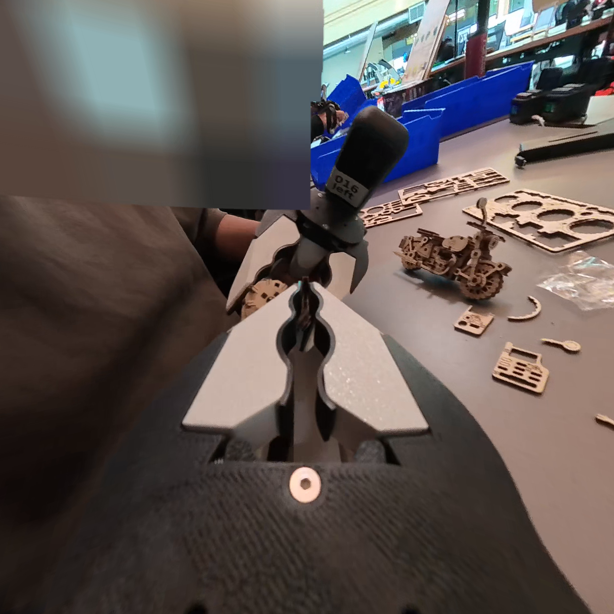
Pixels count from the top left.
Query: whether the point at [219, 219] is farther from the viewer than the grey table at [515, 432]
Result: yes
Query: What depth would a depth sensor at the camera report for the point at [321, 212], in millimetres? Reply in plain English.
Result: Close to 241 mm.
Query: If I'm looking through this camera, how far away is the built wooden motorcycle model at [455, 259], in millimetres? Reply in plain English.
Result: Somewhere near 259 mm.
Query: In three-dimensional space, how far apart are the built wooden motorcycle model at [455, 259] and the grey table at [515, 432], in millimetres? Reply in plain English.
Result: It comes to 161 mm.
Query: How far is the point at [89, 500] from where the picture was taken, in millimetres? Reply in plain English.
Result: It's roughly 146 mm from the lens.
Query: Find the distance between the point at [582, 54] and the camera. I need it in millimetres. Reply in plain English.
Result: It's about 1640 mm away.
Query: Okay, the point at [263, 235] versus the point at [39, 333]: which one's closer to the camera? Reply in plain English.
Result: Looks like the point at [39, 333].
